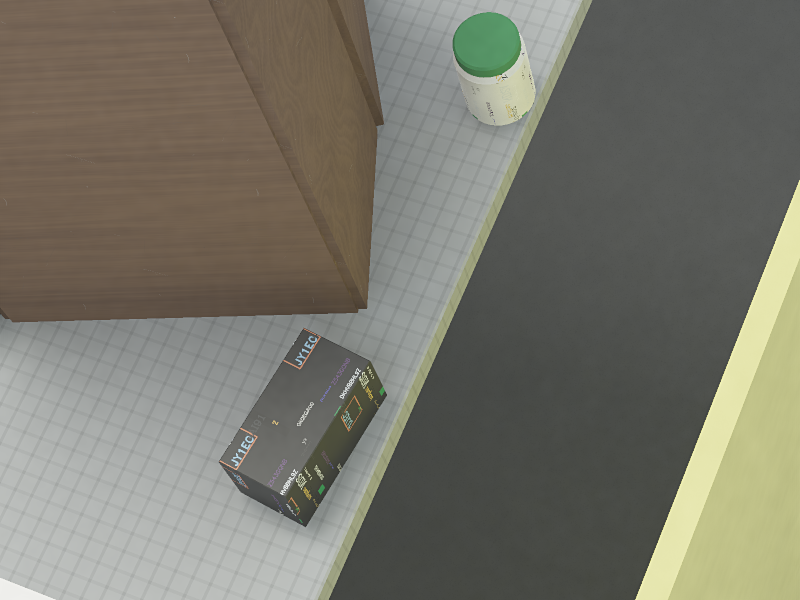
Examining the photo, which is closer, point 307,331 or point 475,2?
point 307,331

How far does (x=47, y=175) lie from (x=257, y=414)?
254mm

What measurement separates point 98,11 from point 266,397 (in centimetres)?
42.1

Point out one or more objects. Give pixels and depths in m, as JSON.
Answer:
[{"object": "box", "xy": [304, 427], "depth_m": 1.695}]

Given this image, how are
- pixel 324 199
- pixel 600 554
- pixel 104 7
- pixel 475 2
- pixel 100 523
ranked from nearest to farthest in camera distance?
pixel 104 7
pixel 324 199
pixel 100 523
pixel 475 2
pixel 600 554

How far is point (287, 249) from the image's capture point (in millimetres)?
1703

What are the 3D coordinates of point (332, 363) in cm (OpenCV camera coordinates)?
(-5.3, 5.0, 171.3)

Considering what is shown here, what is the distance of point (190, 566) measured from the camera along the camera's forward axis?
174.4 centimetres

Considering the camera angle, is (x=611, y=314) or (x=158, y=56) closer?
(x=158, y=56)

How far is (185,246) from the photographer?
1.707 meters

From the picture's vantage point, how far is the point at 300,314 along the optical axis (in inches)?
71.57

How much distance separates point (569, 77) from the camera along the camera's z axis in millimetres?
2937

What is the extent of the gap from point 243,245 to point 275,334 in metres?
0.136

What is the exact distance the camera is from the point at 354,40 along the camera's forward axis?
1.766 m

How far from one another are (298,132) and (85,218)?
199mm

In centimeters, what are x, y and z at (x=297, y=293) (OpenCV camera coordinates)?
(-8.3, -0.5, 177.9)

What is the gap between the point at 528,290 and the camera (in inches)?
111.00

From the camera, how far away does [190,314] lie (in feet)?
6.001
